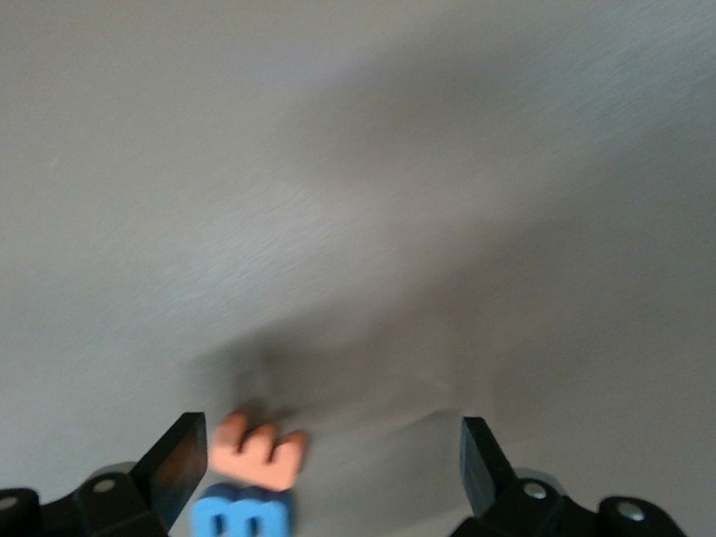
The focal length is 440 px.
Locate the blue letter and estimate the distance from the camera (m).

(242, 514), 0.165 m

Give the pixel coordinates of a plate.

I'd need a view that shows the plate, and this one doesn't.

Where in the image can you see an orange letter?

(258, 450)

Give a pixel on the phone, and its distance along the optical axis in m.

I can't see the phone here.

